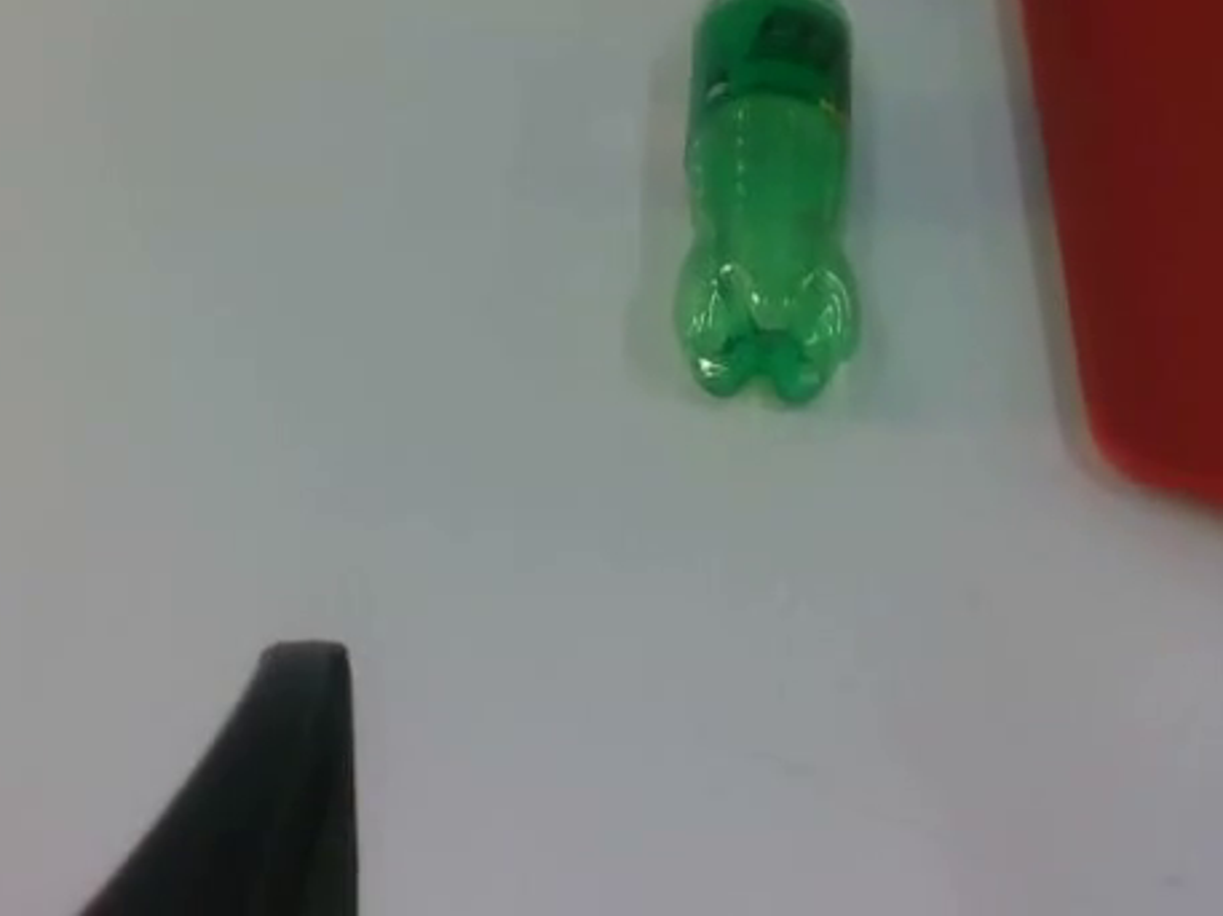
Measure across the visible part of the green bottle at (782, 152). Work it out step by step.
Actual size ≈ 5.4 cm
Opposite edges: (686, 152), (847, 152)
Size in pixels = 847 − 686 = 161 px
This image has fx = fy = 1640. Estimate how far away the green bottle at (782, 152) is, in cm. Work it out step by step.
Depth = focal length × actual size ÷ size in pixels = 1640 × 5.4 ÷ 161 = 55.0 cm
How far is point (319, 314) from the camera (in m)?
0.59
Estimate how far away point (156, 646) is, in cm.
50.1
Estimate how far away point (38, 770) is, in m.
0.48
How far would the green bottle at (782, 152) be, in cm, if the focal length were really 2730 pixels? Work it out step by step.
Depth = focal length × actual size ÷ size in pixels = 2730 × 5.4 ÷ 161 = 91.6 cm
